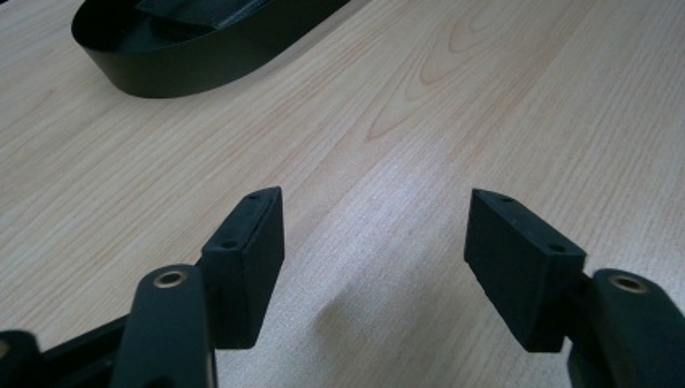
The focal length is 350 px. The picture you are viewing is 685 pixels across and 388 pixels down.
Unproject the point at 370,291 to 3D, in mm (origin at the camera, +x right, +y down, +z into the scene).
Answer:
(10, 34, 121)

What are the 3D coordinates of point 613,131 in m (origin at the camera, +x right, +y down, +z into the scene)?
(0.111, -0.026, 0.143)

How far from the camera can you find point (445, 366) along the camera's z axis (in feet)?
0.341

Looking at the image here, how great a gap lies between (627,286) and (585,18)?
187 mm

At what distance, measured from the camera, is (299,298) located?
0.124 m

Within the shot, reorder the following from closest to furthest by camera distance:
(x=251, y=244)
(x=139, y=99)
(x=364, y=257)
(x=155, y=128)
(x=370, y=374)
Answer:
(x=251, y=244) → (x=370, y=374) → (x=364, y=257) → (x=155, y=128) → (x=139, y=99)

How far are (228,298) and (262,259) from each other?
1.3cm

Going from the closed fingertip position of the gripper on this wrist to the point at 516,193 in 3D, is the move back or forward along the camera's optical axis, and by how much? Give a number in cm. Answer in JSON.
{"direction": "forward", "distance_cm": 2.0}

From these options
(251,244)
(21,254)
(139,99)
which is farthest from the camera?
(139,99)

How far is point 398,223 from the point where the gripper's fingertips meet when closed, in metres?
0.025

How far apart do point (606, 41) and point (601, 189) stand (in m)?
0.096

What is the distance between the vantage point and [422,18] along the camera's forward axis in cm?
21.5

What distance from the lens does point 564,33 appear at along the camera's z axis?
0.184 m

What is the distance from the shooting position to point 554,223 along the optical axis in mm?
124

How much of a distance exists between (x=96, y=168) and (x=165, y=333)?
170mm

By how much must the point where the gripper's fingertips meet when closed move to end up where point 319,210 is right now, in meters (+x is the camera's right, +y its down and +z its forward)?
(-0.019, -0.001, 0.031)

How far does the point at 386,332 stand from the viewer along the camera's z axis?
112mm

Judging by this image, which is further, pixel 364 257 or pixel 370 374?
pixel 364 257

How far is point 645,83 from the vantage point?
0.509 feet

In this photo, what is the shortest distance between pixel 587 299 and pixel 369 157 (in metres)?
0.105

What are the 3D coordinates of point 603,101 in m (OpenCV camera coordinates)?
(0.115, -0.041, 0.153)

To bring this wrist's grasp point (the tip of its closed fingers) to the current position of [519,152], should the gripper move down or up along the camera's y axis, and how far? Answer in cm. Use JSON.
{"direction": "up", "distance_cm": 2.5}

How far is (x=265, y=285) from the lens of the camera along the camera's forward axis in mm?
85

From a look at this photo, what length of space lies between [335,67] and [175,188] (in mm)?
109

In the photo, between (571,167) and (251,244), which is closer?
(251,244)

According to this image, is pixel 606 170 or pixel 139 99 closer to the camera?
pixel 606 170

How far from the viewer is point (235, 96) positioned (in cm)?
20.1
